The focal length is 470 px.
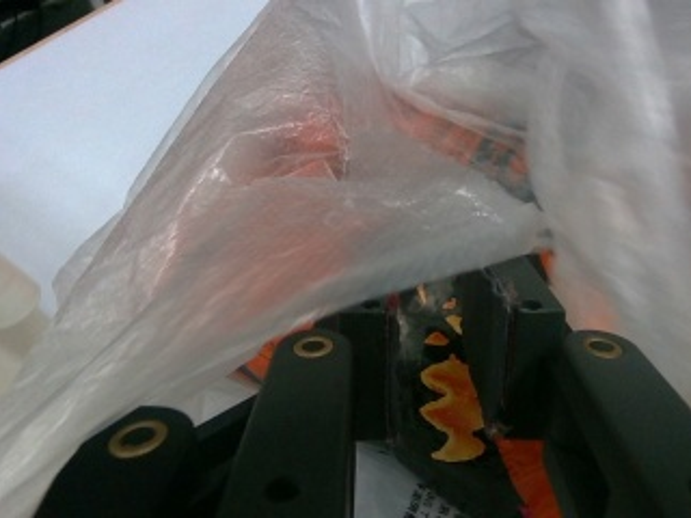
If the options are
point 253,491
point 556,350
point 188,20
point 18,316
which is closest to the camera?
point 253,491

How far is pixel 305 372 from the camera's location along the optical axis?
7.0 cm

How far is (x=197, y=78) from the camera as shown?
33.1 cm

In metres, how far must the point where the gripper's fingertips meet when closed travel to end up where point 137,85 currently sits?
0.304

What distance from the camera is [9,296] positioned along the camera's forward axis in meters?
0.151

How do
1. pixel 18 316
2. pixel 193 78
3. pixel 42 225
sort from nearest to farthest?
1. pixel 18 316
2. pixel 42 225
3. pixel 193 78

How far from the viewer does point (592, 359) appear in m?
0.068

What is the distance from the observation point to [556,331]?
0.075m

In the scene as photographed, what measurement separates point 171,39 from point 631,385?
395 mm

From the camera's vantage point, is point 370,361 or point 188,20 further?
point 188,20

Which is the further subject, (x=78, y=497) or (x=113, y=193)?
(x=113, y=193)

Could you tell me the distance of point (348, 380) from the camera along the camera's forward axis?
6.8cm

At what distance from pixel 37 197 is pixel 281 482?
287 mm

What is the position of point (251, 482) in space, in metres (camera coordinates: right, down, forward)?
(-0.010, 0.025, 0.052)

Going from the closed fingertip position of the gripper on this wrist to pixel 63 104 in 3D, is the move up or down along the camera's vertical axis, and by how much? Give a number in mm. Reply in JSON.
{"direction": "up", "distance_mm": 112}

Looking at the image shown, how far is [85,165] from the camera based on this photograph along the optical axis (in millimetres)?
291

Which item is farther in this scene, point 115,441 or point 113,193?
point 113,193

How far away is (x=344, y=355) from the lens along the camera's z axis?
0.073 meters

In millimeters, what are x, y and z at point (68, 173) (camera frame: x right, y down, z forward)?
(-161, -50, 288)

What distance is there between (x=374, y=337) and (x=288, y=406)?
0.025m

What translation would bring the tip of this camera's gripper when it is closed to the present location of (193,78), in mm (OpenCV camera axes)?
(-123, -132, 220)

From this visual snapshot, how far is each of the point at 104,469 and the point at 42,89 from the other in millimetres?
372

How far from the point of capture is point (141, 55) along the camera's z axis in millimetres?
359

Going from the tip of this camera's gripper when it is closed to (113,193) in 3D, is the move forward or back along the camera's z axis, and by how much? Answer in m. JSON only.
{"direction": "forward", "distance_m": 0.161}

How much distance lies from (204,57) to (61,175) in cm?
13.1

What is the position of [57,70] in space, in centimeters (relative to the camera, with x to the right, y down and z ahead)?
(-21.0, -13.8, 36.1)

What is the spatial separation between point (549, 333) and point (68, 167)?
300 millimetres
